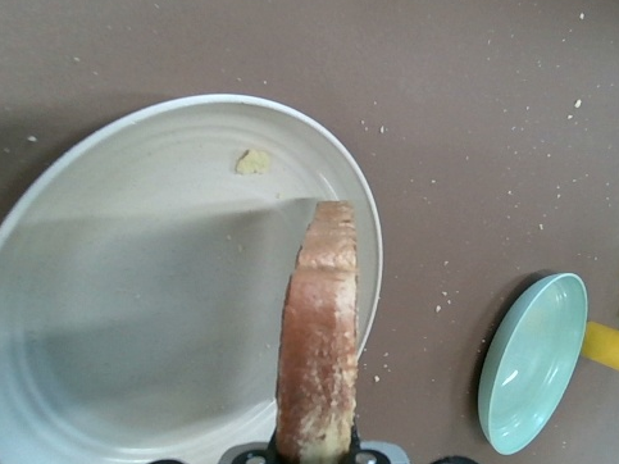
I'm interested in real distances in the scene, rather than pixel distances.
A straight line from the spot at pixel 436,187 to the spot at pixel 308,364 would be 10.3 inches long.
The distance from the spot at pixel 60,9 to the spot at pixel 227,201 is 3.9 inches.
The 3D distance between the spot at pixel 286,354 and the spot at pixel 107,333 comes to 5.0 inches.
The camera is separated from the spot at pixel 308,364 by 4.6 inches.
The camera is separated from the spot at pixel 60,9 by 7.4 inches.
